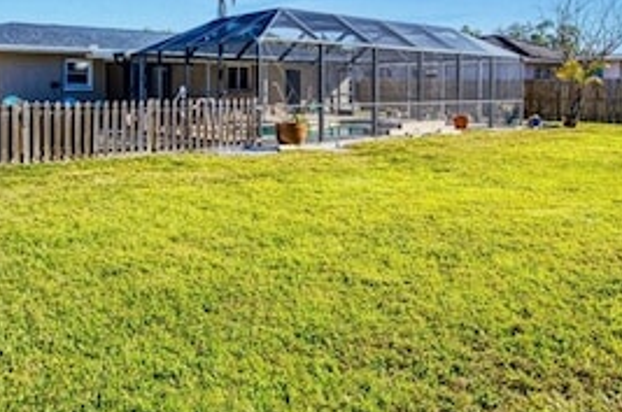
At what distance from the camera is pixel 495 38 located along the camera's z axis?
37.6 metres

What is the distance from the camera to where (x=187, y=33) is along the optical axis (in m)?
19.7

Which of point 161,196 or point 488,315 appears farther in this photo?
point 161,196

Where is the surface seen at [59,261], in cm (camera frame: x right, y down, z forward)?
(-190, 39, 572)

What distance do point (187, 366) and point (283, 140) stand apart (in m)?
10.9

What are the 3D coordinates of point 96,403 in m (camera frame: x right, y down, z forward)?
(-0.99, 0.89, 3.59)

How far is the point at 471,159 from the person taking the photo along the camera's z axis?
39.3 feet

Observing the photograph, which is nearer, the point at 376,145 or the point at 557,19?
the point at 376,145

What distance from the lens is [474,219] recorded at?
700cm

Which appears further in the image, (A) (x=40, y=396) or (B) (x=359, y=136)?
(B) (x=359, y=136)

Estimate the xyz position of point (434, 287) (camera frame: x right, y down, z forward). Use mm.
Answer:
(849, 533, 4989)

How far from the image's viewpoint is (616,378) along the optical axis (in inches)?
145

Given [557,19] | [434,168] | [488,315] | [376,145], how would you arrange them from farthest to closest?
[557,19] → [376,145] → [434,168] → [488,315]

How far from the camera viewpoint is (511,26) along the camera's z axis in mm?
51254

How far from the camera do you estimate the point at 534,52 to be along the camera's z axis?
111ft

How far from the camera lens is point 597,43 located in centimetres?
3703

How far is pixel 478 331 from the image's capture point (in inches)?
168

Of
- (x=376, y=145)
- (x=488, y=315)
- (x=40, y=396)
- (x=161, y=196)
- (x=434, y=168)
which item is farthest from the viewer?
(x=376, y=145)

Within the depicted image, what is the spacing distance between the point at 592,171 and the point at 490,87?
1165 centimetres

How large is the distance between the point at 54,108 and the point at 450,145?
7499mm

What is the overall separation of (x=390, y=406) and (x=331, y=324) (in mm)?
945

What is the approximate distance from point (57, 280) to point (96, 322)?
928 millimetres

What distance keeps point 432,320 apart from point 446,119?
16689 millimetres
